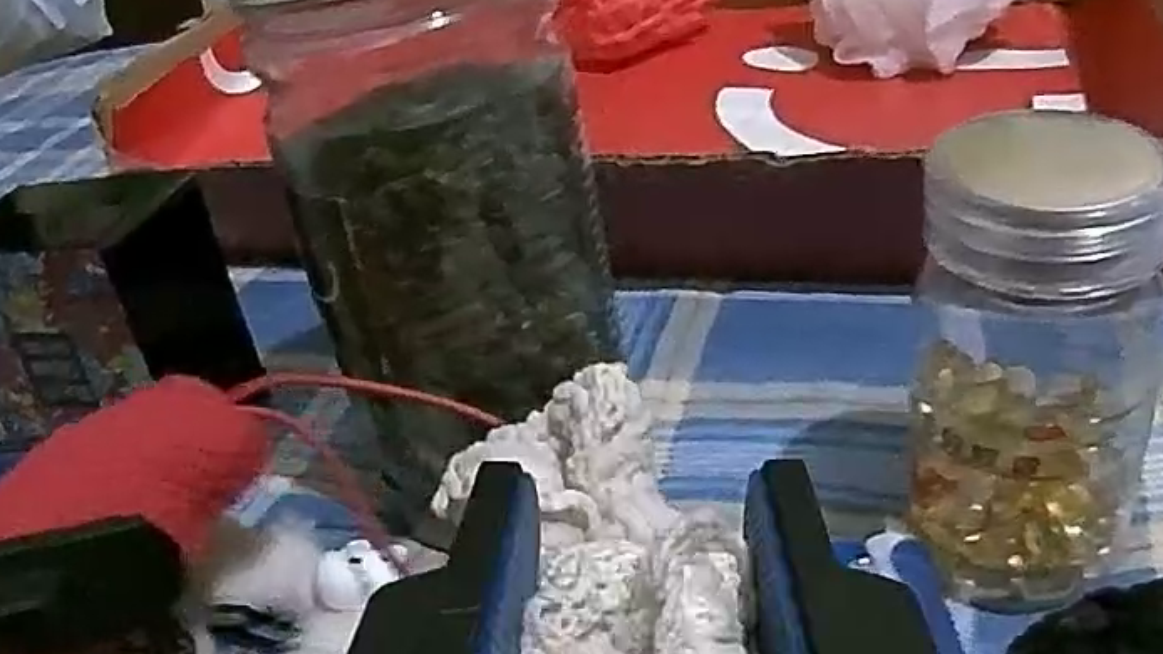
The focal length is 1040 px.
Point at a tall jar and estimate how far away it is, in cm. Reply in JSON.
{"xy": [404, 49], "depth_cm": 15.6}
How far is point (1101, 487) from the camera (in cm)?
15.6
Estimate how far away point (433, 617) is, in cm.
8.8
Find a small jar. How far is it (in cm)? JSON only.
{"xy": [1046, 215], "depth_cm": 13.6}
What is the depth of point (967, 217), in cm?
14.5
